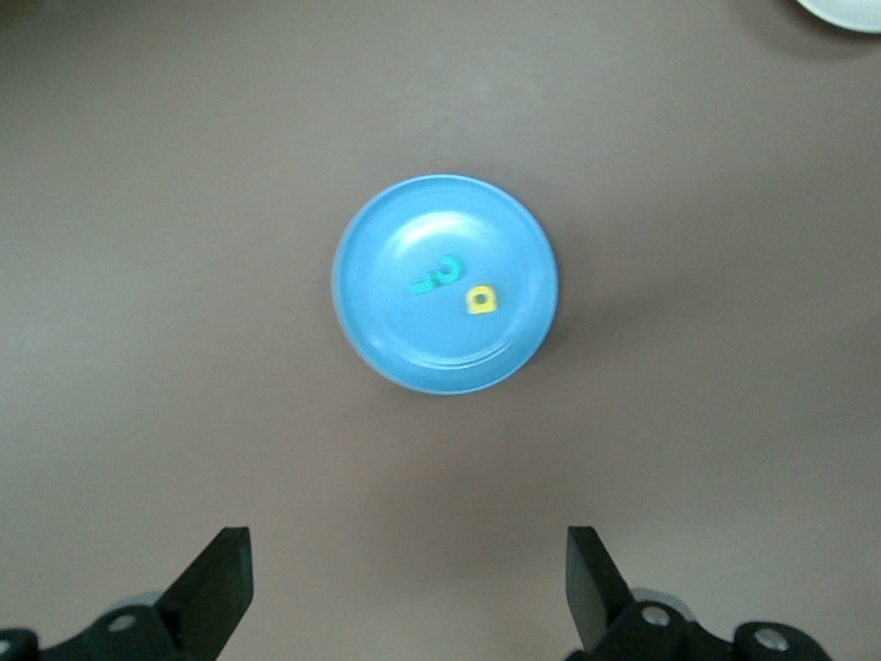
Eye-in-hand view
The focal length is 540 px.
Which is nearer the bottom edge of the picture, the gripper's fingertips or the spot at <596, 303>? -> The gripper's fingertips are nearer the bottom of the picture than the spot at <596, 303>.
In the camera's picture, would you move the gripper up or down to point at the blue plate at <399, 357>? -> Move up in the image.
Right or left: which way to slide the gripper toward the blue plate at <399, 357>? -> Pretty sure it's left.
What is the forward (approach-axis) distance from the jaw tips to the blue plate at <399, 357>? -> 0.343 metres ahead.
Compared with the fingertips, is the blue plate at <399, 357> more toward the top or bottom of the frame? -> The blue plate at <399, 357> is nearer the top of the frame than the fingertips.
